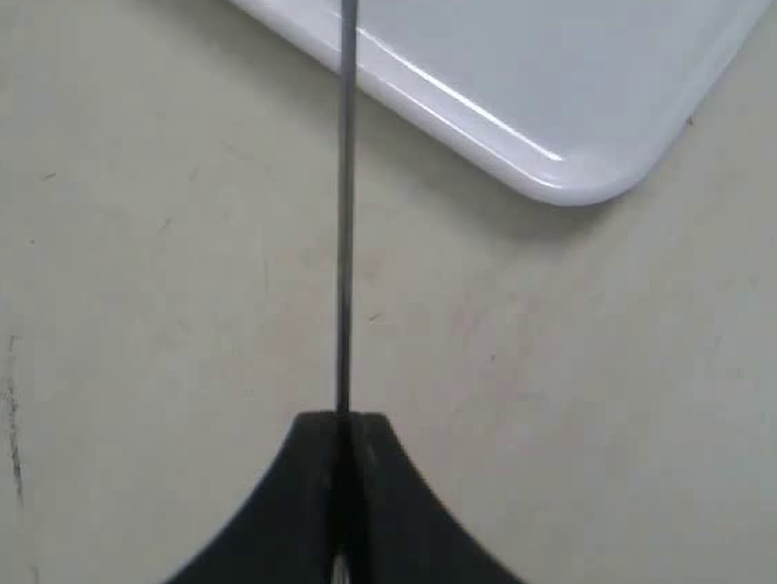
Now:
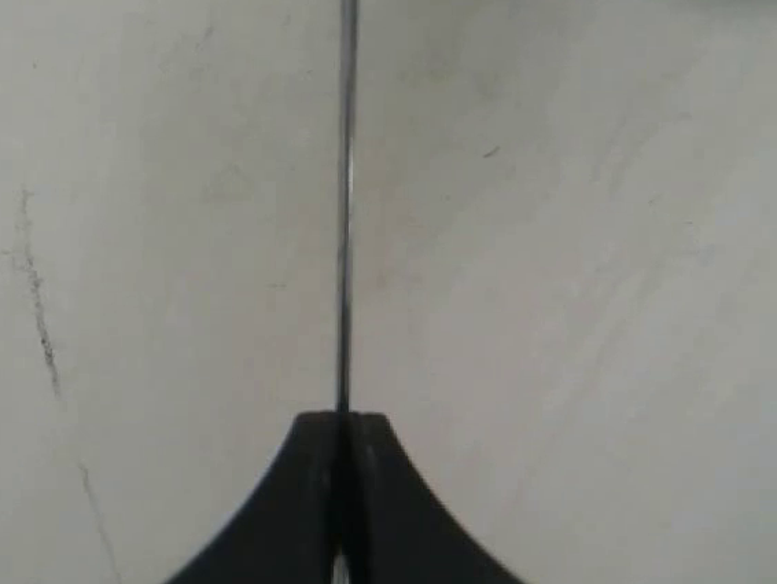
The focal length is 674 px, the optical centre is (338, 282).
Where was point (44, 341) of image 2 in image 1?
[14, 456]
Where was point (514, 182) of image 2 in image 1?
[390, 338]
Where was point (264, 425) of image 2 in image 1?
[192, 532]
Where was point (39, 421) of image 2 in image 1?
[1, 526]
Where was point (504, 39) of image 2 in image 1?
[380, 236]
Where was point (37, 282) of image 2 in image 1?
[14, 407]
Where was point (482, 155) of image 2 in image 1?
[366, 318]
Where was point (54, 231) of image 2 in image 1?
[32, 366]
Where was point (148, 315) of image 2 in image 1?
[102, 436]
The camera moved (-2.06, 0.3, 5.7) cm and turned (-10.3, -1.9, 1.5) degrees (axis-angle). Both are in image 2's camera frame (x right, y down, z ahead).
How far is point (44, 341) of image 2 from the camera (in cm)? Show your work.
Match in image 1: (14, 456)
Lens distortion: small
With the camera's turn undone = (14, 456) rotated by (10.3, 1.9, -1.5) degrees = (53, 337)
Disparity in x = 53 − 44 = 9 px, too small to triangulate
Estimated depth ≈ 21.2 cm
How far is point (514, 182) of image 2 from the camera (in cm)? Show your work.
Match in image 1: (390, 338)
Lens distortion: small
With the camera's turn undone = (390, 338) rotated by (10.3, 1.9, -1.5) degrees = (413, 215)
Disparity in x = 413 − 514 = -101 px
Pixels from centre = 413 − 338 = 75 px
Depth = (focal length × move right − pixels from centre × move ahead) ÷ disparity = (674 × (-2.06) − 75 × 5.7) ÷ (-101) = (-1388.44 − 427.5) ÷ (-101) = -1815.94 ÷ (-101) = 18.0 cm
